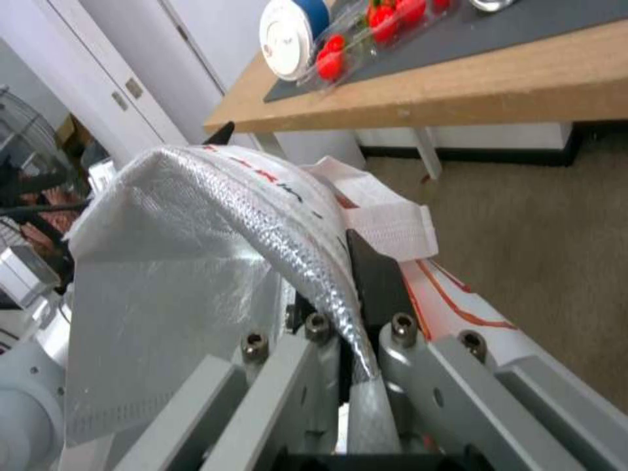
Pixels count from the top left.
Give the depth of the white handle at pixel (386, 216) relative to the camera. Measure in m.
About 0.172 m.
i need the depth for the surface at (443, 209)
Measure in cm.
I'd say 116.4 cm.
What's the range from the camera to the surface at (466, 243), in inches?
It's roughly 40.6 in from the lens.
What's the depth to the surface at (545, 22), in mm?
About 205 mm.
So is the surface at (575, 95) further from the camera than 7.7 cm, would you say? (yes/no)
Yes
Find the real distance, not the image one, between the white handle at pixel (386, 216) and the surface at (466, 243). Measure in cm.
Roughly 97.1 cm.
